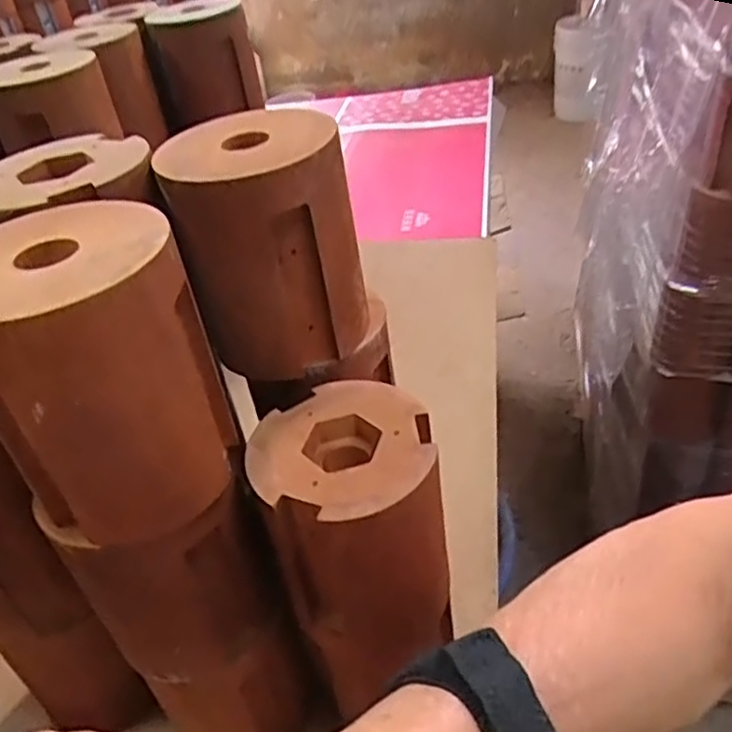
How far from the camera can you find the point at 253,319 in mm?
295

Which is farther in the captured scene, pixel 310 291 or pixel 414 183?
pixel 414 183

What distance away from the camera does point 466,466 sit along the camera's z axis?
549 millimetres

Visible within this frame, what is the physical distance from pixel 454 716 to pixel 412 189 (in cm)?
83.5

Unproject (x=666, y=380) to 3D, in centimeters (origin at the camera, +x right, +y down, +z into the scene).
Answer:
(31.7, 1.5, 71.2)

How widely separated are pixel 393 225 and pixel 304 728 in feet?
2.376

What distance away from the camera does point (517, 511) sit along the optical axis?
1341 mm

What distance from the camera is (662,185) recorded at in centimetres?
64.7

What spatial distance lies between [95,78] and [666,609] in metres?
0.451

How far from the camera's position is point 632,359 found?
86.6cm

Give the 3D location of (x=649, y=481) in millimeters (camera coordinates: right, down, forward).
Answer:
(343, 139, 815)

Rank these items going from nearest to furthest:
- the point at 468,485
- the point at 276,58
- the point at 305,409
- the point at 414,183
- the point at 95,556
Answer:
the point at 95,556
the point at 305,409
the point at 468,485
the point at 414,183
the point at 276,58

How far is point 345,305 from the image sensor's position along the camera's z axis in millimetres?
308

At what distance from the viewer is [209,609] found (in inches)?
11.35

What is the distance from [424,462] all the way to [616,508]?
0.830m

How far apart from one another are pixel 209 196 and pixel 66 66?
0.258 meters

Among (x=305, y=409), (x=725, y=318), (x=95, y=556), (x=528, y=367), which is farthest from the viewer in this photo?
(x=528, y=367)

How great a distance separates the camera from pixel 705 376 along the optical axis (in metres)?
0.696

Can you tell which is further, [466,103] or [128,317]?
[466,103]

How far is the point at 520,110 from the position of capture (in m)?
1.981

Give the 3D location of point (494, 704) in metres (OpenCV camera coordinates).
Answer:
(0.040, 0.105, 0.208)

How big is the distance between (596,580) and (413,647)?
0.319ft
